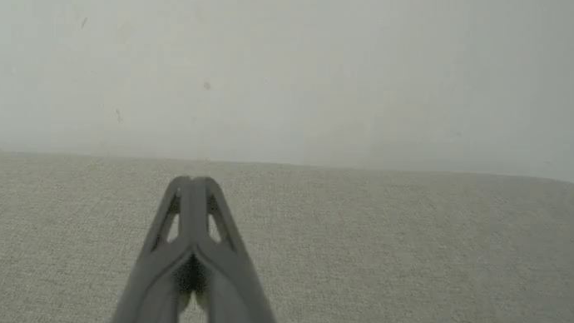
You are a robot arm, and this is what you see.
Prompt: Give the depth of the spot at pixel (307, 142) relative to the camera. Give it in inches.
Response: 22.2 in

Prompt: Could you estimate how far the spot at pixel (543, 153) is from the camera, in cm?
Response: 57.8 cm

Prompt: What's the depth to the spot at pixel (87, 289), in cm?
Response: 24.4 cm

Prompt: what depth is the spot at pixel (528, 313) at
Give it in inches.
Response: 11.3 in

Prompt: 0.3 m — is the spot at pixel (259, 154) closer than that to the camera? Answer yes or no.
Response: No

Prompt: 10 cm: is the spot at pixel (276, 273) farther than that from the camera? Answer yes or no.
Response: Yes

